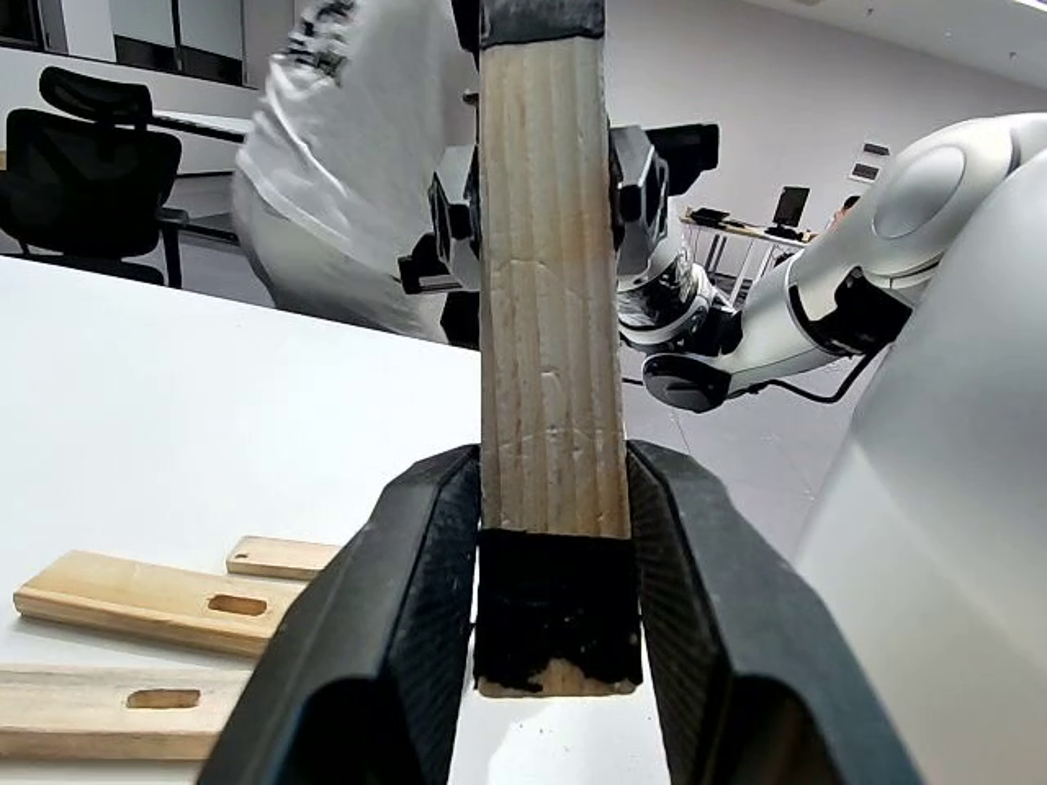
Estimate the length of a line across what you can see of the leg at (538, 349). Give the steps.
Real size: about 2.7 cm
Edge pixels: (481, 349), (617, 349)
Size in pixels = 617 - 481 = 136 px
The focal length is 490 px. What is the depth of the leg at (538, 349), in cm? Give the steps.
Depth = focal length * real size / size in pixels = 490 * 2.7 / 136 = 9.7 cm
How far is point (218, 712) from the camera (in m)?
0.221
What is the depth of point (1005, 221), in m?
0.215
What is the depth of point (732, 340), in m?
0.390
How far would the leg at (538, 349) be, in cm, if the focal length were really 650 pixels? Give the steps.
Depth = focal length * real size / size in pixels = 650 * 2.7 / 136 = 12.9 cm
